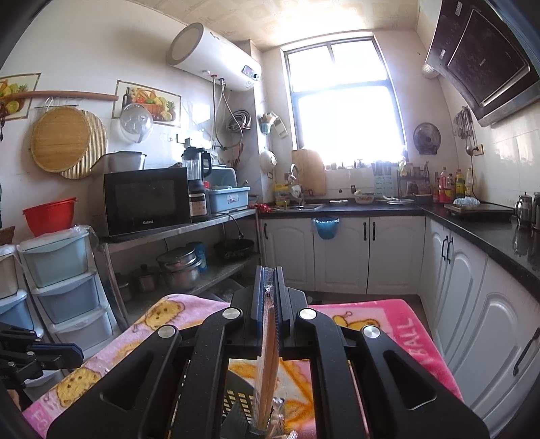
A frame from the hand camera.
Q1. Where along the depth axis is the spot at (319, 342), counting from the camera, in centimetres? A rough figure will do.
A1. 6

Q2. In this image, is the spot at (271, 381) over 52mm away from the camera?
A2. Yes.

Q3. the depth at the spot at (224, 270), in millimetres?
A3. 1286

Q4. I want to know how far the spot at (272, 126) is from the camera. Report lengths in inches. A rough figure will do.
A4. 78

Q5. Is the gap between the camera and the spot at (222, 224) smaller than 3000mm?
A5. Yes.

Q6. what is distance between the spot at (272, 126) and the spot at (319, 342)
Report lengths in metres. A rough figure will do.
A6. 2.17

